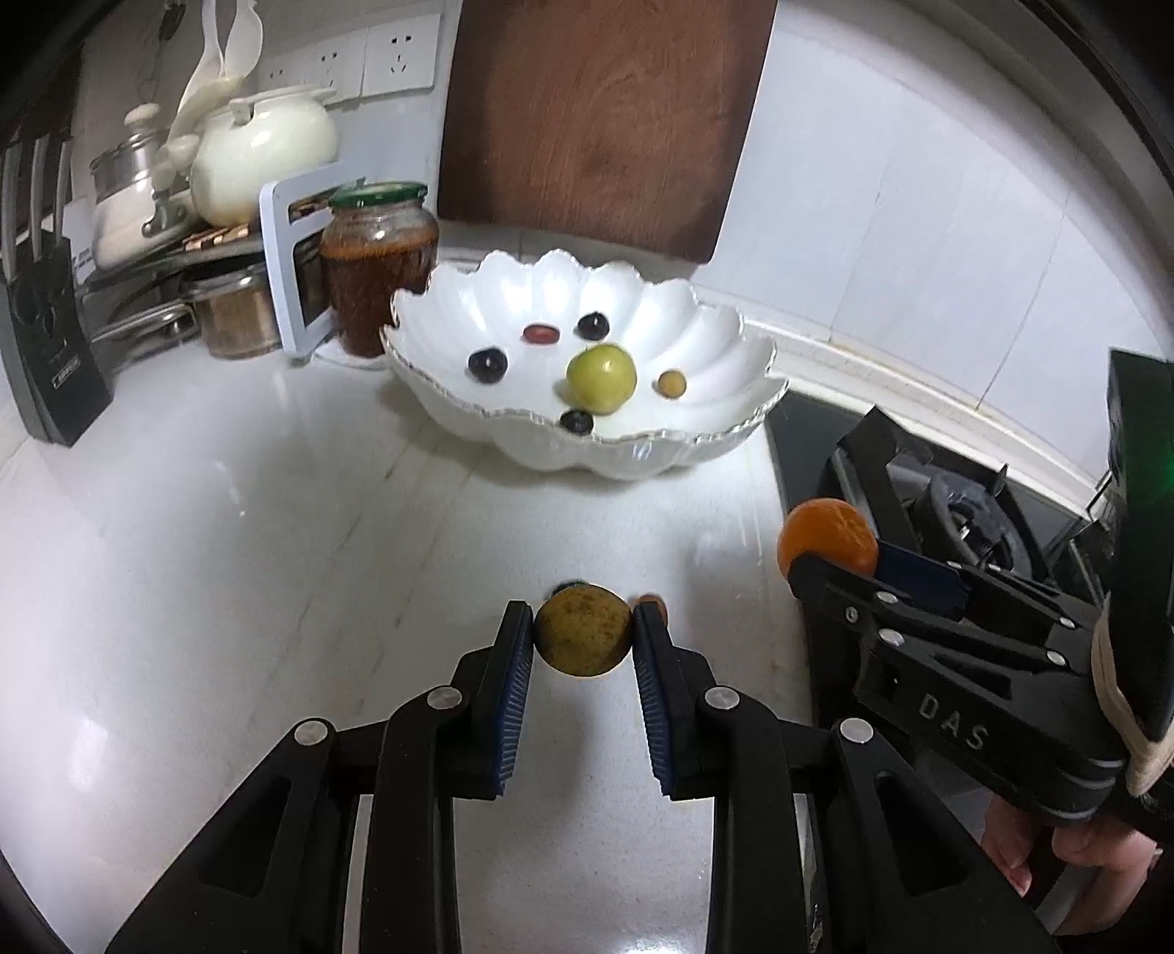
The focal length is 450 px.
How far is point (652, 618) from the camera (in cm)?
11.0
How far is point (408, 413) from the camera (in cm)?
30.7
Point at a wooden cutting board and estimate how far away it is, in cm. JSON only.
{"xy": [602, 125], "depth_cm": 28.7}
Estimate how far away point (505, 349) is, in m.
0.366
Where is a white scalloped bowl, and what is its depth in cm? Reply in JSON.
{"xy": [664, 447], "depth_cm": 21.7}
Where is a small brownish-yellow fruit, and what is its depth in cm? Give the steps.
Pixel: (584, 629)
Endpoints: (571, 676), (596, 585)
Span in pixels = √((596 - 571)² + (676 - 585)²) = 94 px
Physical span ≈ 2.5 cm
Depth = focal length × physical span / span in pixels = 450 × 2.5 / 94 = 12.0 cm
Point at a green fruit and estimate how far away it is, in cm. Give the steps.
Pixel: (599, 380)
Endpoints: (590, 348), (615, 411)
Span in pixels = √((615 - 590)² + (411 - 348)²) = 68 px
Physical span ≈ 4.6 cm
Depth = focal length × physical span / span in pixels = 450 × 4.6 / 68 = 30.4 cm
